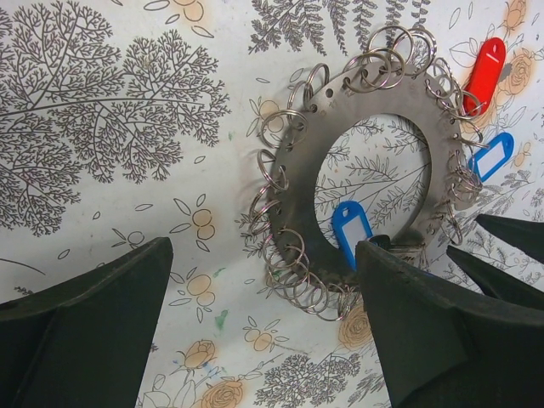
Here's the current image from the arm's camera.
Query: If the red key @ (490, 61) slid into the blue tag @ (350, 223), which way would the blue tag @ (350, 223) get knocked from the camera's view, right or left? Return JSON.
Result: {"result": "left"}
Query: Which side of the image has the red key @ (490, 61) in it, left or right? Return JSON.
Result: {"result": "right"}
